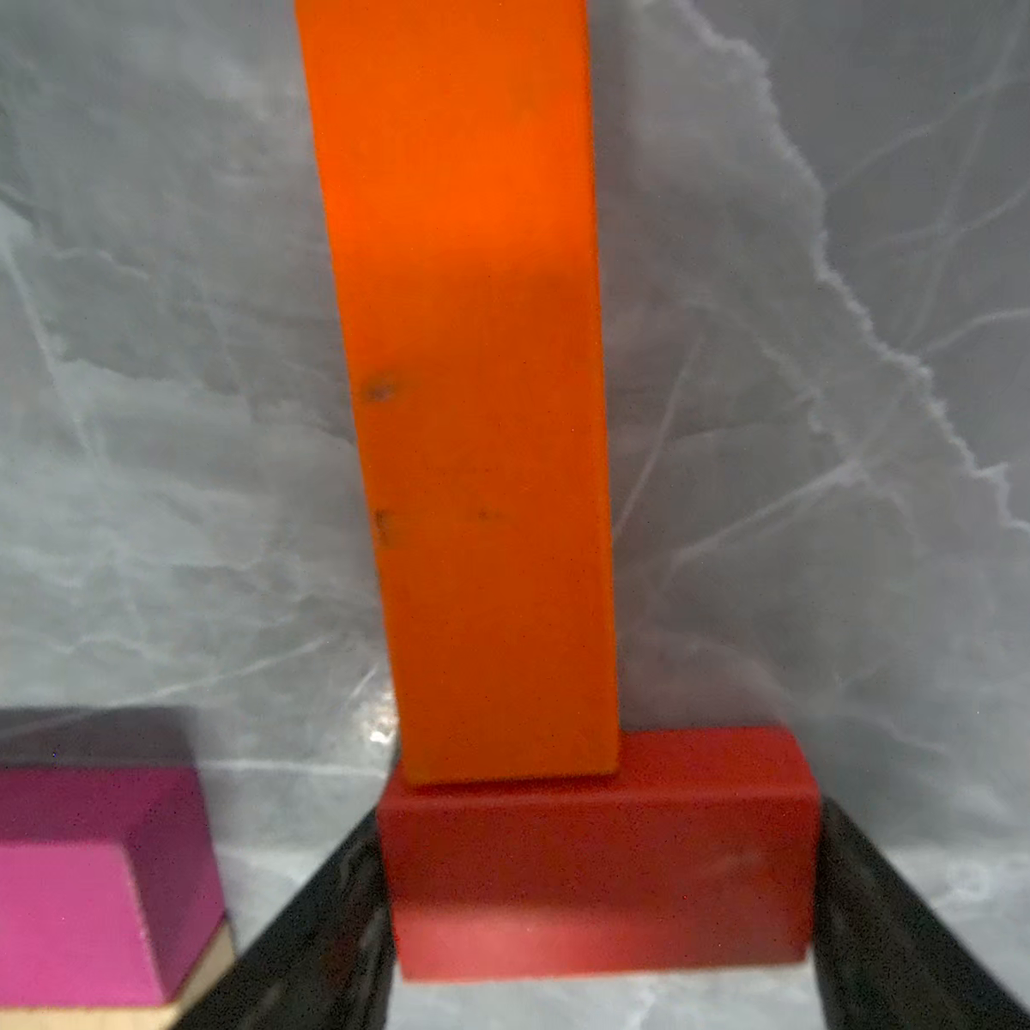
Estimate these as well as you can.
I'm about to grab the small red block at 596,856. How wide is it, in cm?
3.0
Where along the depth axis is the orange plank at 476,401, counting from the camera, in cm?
6.6
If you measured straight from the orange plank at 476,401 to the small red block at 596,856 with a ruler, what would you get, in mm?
60
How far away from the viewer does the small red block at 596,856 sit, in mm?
80
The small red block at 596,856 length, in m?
0.060
